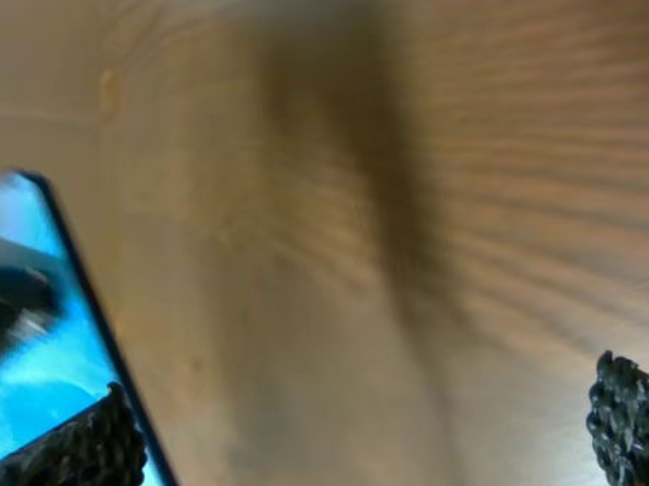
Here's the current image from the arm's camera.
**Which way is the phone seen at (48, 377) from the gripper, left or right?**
Left.

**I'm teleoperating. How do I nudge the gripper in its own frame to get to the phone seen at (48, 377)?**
Left: 11.1 cm, then down: 4.0 cm, then forward: 6.1 cm.

